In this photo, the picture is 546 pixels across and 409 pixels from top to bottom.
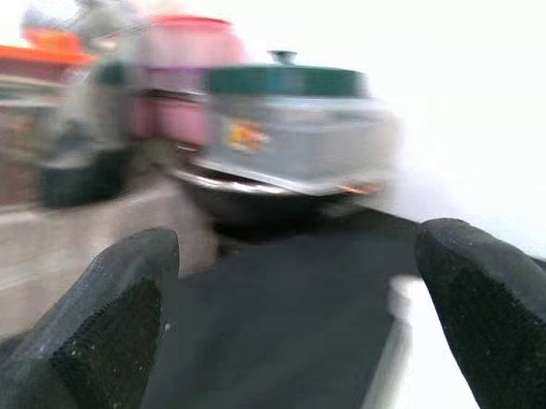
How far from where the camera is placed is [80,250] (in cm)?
67.5

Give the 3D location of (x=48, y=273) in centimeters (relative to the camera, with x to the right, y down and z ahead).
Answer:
(-39.3, 12.1, 64.8)

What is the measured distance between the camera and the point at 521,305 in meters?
0.06

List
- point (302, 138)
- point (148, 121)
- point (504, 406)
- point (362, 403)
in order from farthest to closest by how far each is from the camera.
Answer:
point (148, 121) > point (302, 138) > point (362, 403) > point (504, 406)

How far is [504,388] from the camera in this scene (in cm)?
6.9

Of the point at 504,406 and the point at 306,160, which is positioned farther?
the point at 306,160

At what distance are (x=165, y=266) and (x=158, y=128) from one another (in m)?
0.79

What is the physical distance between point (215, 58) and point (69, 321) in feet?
2.69

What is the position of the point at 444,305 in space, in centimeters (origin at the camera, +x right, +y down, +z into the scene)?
(3.9, 2.3, 8.6)

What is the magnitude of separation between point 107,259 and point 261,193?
49.4cm

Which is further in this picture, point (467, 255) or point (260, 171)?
point (260, 171)

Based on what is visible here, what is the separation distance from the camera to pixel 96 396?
62 millimetres

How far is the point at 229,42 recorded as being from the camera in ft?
2.66

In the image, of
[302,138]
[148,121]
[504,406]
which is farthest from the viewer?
[148,121]

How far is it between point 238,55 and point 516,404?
2.765 feet

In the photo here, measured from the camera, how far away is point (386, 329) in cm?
37.3

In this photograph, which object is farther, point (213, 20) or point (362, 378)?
point (213, 20)

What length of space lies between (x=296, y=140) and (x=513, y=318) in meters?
0.51

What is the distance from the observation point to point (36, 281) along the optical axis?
63.9 centimetres

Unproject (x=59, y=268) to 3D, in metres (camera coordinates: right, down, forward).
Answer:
(-0.380, 0.113, 0.659)

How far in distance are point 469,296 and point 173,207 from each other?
759 millimetres

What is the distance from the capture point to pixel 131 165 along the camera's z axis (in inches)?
29.84

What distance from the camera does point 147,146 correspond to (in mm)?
801
